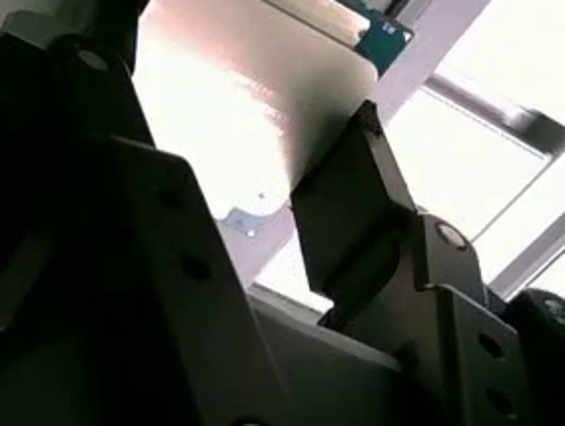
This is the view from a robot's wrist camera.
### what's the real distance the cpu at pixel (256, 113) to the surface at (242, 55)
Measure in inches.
0.5 inches

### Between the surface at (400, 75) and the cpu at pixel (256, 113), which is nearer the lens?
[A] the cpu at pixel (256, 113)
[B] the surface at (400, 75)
A

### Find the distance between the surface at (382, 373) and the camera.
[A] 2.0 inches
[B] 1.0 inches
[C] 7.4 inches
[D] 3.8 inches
D

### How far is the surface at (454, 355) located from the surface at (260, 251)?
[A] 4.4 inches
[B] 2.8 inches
A

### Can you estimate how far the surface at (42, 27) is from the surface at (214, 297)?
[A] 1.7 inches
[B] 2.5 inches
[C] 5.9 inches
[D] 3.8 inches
B

